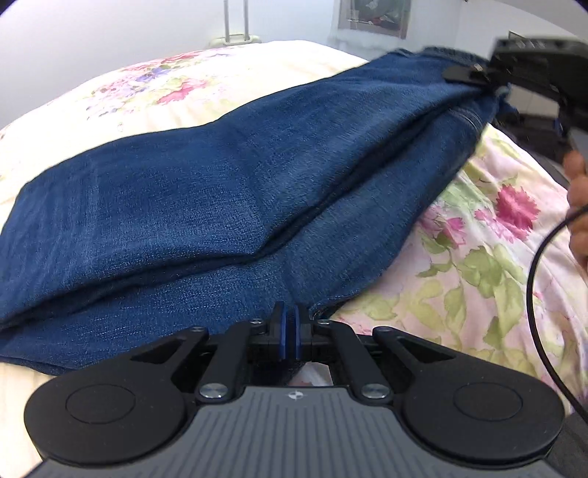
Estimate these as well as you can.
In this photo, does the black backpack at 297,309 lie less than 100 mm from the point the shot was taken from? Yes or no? Not in frame
Give a pixel on the floral bed quilt, and its distance along the optical axis in mm. 478,257, 175 mm
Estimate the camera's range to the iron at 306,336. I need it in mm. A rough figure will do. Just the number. Iron not found
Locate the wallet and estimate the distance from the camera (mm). No wallet in this image
